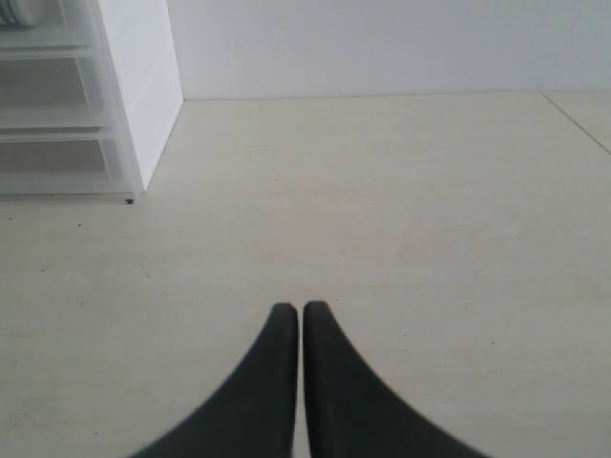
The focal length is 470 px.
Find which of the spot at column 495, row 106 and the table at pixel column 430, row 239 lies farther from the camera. the spot at column 495, row 106
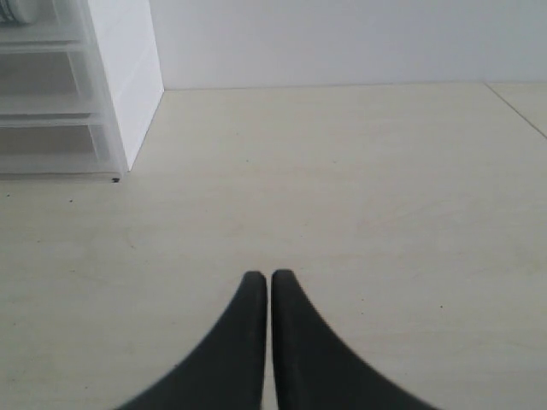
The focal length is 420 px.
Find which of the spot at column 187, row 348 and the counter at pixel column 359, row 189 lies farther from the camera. the counter at pixel column 359, row 189
